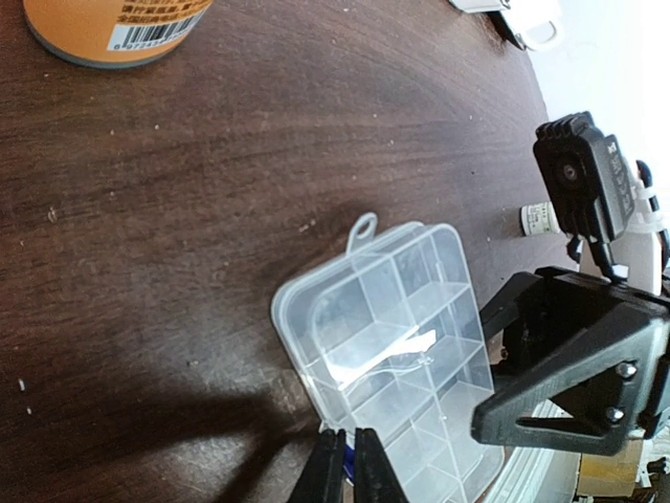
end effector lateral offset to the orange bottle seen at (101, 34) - 5.3 cm to the left.
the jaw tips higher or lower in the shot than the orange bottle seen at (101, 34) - Lower.
